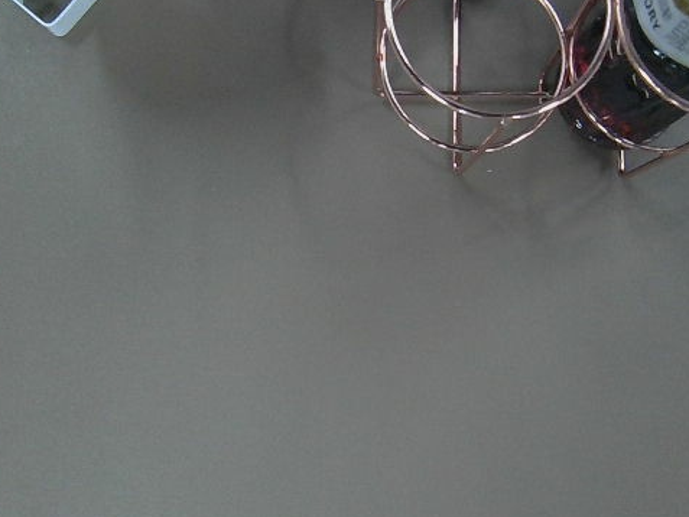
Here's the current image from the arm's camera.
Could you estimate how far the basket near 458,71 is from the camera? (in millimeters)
Around 363 millimeters.
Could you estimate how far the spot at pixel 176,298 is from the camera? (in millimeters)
Maybe 362 millimeters.
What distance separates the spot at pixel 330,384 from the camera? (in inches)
14.0 inches.
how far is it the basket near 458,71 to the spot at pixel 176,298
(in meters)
The distance is about 0.195 meters.
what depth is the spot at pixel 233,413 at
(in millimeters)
Depth: 357 millimeters.
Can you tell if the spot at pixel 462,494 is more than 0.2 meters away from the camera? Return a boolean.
true
